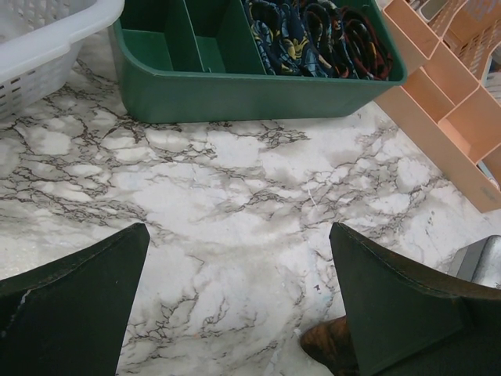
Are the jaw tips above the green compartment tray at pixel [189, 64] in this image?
Nope.
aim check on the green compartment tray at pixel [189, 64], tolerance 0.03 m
Nope.
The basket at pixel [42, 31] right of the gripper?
Nope.
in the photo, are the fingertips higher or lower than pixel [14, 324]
Higher.
